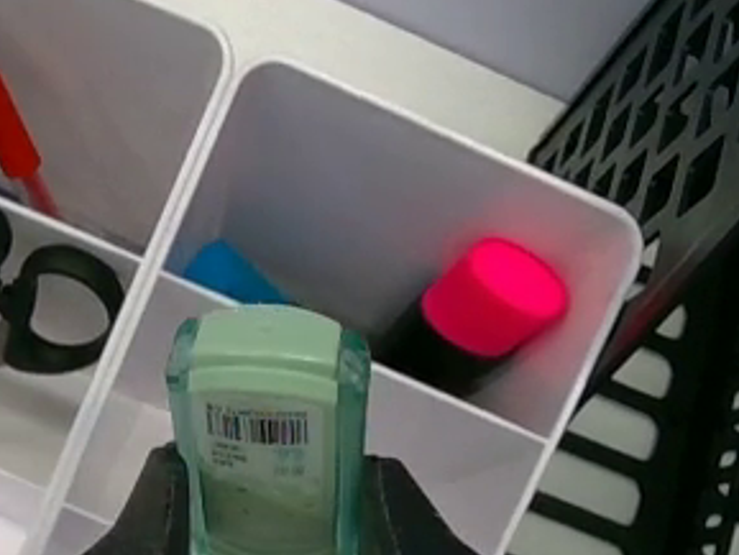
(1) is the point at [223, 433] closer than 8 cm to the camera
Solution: no
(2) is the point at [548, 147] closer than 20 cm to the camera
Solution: no
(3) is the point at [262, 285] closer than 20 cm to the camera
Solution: no
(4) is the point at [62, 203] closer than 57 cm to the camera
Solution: yes
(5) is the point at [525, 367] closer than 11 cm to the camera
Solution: no
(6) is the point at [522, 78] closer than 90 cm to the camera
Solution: yes
